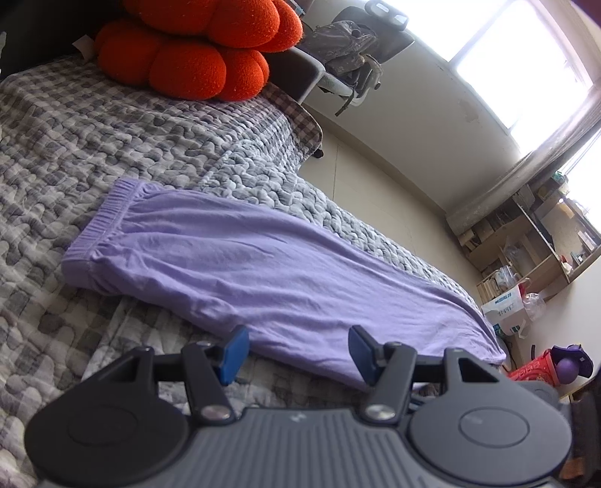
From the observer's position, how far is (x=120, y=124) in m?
0.266

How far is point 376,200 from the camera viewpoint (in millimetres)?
1676

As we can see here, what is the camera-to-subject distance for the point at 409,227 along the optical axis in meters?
1.736

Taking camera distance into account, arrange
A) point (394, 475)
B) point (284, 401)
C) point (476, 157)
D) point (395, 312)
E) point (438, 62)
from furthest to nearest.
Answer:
point (476, 157) → point (438, 62) → point (395, 312) → point (284, 401) → point (394, 475)

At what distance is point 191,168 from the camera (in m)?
0.287

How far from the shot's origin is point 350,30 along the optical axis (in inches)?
43.95

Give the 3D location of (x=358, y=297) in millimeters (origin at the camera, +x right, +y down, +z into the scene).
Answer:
(62, 34, 282)

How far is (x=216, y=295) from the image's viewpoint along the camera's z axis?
0.183 meters

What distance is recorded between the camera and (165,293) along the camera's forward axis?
156mm

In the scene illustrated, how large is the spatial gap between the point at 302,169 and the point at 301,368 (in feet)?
4.243

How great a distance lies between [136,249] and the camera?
0.539 feet

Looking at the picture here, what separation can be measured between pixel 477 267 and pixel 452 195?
70.0 cm

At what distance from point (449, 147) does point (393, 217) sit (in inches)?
38.13

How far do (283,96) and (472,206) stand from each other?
2.110 metres

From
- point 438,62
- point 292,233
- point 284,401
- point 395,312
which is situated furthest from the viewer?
point 438,62

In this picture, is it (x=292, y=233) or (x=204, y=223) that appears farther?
(x=292, y=233)

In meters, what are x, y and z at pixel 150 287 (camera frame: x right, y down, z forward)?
(-0.087, 0.013, 0.151)

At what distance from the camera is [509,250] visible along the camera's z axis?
191.3 cm

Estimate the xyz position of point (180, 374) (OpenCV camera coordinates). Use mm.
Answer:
(-41, 38, 88)

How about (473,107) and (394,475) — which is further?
(473,107)

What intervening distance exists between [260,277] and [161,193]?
11.0 centimetres

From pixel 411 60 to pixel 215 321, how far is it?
2251 mm

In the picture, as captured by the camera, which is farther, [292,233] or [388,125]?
[388,125]
